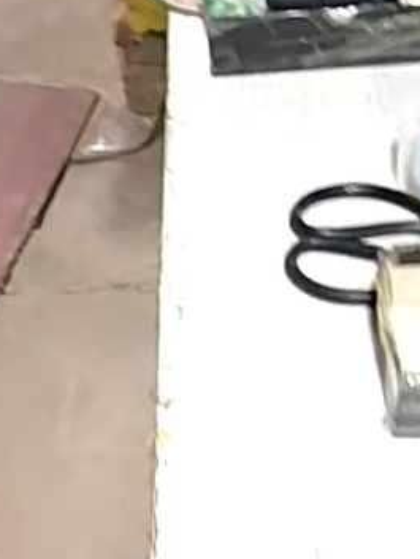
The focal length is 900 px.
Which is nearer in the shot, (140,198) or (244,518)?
(244,518)

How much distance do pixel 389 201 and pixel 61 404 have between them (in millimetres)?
1026

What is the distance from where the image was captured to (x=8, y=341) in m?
1.641

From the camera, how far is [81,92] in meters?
2.129

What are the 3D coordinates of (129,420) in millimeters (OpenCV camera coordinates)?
(-134, 233, 1508)

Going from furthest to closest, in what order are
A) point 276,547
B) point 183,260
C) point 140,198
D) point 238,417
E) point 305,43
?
1. point 140,198
2. point 305,43
3. point 183,260
4. point 238,417
5. point 276,547

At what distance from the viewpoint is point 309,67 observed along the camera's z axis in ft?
2.484

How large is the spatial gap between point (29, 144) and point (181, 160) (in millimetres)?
1373

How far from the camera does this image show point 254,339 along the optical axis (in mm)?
575

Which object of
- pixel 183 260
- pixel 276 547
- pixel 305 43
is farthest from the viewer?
pixel 305 43

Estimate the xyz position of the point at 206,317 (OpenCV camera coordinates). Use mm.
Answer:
(-2, 25, 590)

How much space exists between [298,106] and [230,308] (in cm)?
23.8

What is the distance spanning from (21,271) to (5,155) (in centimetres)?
35.6

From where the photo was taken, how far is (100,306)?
5.499ft

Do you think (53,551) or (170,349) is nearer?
(170,349)

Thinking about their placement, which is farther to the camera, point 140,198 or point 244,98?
point 140,198

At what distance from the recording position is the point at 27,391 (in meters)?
1.569

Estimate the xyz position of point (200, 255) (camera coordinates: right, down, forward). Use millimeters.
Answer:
(-7, -17, 624)

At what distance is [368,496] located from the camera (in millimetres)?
493

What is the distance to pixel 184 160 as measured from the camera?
695 mm

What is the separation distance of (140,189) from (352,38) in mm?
1207

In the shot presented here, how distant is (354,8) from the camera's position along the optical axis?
0.719 meters
